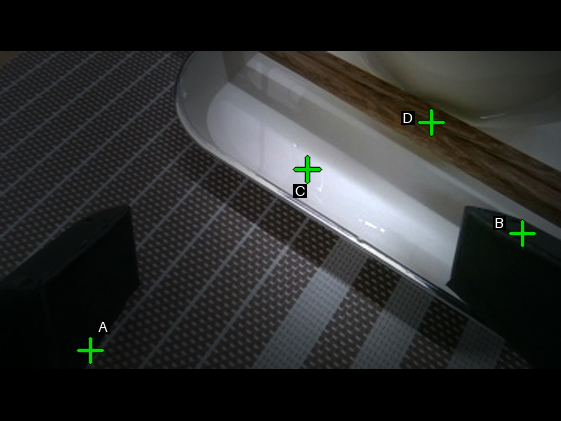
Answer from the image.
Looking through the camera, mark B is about 2.8 inches away.
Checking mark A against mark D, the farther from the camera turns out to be mark D.
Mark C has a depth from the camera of 4.8 inches.
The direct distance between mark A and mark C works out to 3.3 inches.
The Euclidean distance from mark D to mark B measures 1.8 inches.
